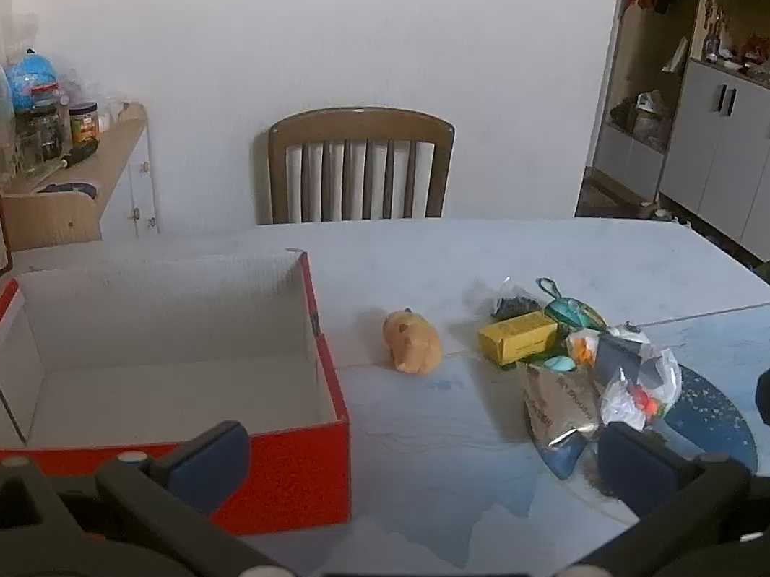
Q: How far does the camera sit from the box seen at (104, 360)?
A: ~435 millimetres.
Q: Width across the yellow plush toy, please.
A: ~46 millimetres.
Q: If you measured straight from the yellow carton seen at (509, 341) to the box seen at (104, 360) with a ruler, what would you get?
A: ~378 millimetres.
